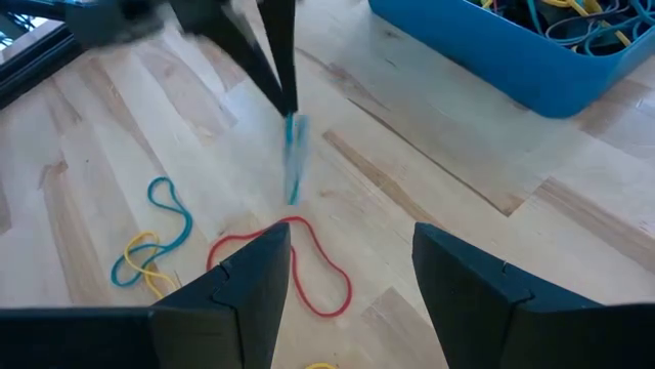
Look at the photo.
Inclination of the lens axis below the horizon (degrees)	58
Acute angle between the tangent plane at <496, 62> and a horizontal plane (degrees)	83
